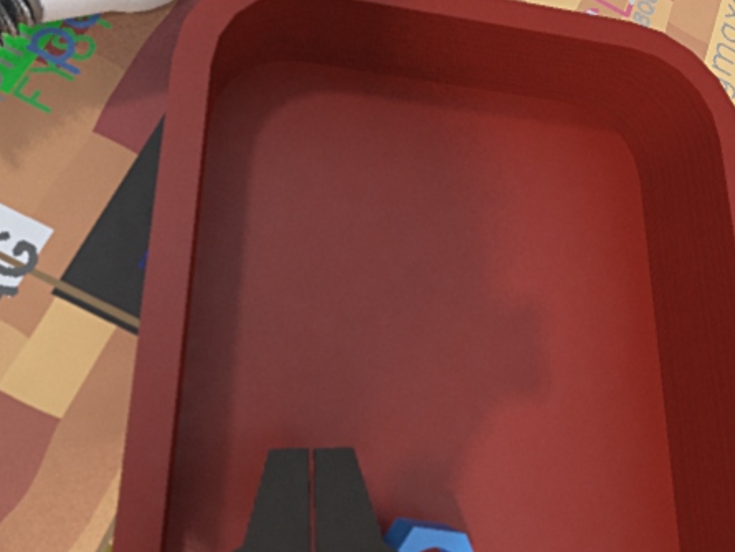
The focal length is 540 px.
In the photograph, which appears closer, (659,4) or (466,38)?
(466,38)

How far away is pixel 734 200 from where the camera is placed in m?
0.135

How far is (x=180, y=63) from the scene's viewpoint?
104 mm

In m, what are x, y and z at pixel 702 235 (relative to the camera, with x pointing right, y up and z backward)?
(0.079, 0.010, -0.140)

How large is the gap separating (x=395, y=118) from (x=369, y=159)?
1.4 cm

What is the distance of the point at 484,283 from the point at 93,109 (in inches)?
4.13

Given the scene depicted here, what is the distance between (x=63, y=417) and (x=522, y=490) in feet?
0.340

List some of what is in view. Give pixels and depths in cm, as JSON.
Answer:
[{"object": "tray", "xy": [458, 285], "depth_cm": 13.8}]

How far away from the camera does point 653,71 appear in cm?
14.3

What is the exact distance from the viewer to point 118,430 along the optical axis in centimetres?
11.1

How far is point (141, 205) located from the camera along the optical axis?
0.122 m

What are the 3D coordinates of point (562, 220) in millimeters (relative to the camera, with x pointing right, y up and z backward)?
(51, 15, -151)

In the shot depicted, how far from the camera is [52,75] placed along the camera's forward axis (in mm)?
123

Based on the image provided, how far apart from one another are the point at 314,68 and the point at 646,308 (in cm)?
10.7

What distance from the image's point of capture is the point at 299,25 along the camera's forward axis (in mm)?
126

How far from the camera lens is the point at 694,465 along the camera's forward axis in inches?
5.39
